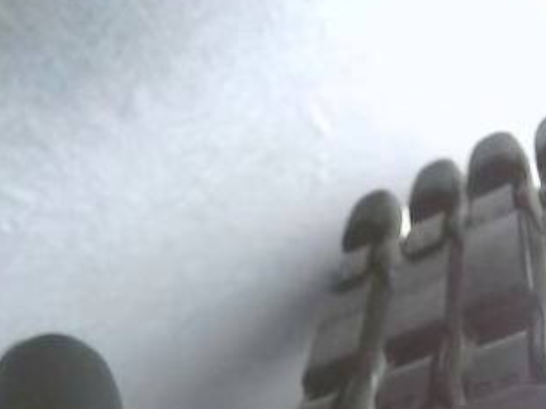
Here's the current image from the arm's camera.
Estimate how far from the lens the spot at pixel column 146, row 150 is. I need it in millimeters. 264 millimeters
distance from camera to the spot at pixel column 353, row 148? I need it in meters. 0.313 meters
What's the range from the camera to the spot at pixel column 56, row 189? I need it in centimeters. 26.6 centimeters
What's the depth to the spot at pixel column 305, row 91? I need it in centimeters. 26.7 centimeters
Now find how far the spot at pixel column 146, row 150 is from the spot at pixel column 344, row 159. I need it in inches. 4.1 inches
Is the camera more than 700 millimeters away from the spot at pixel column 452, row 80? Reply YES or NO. NO
